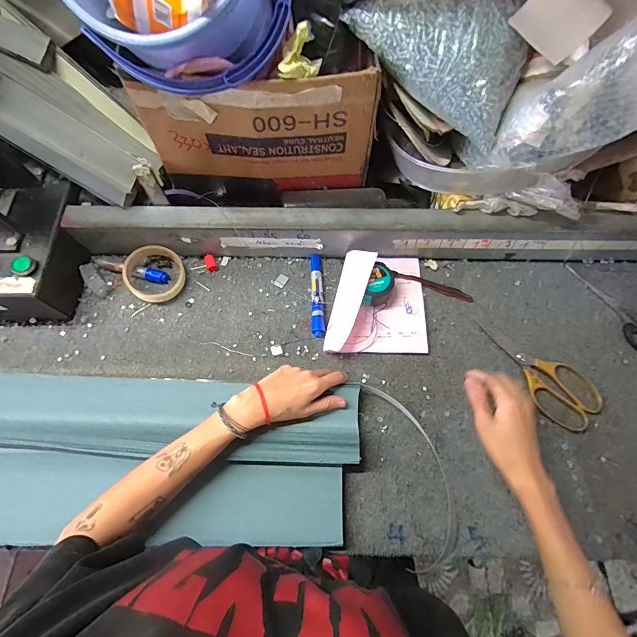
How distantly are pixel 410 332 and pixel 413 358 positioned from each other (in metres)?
0.04

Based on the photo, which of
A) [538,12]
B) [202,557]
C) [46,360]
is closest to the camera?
[202,557]

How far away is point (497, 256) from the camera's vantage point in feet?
1.83

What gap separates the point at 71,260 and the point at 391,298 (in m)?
0.49

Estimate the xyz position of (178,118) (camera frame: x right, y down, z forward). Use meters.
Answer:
(-0.180, -0.257, 0.444)

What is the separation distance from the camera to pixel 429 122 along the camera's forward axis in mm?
453

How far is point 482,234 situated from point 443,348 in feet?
0.59

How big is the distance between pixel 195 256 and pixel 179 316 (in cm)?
10.7

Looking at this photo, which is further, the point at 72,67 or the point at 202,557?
the point at 72,67

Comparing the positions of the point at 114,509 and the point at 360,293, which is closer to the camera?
the point at 114,509

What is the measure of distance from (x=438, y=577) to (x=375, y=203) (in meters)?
1.24

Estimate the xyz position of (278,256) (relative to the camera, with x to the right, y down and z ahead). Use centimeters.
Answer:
(-6.6, -10.3, 57.0)

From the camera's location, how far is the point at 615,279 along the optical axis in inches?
21.94

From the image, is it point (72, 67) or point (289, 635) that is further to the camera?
point (72, 67)

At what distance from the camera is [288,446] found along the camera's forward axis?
42.7 centimetres

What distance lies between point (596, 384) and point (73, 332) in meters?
0.77

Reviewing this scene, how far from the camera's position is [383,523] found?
0.43 m

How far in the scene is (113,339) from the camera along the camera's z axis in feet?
1.70

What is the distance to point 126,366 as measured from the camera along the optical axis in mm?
503

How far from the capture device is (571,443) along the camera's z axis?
18.19 inches

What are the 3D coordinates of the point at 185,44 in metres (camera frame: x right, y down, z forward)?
(-0.128, -0.263, 0.332)

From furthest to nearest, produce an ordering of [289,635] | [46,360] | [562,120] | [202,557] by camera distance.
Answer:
[46,360], [562,120], [202,557], [289,635]

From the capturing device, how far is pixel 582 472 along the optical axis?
1.472 feet
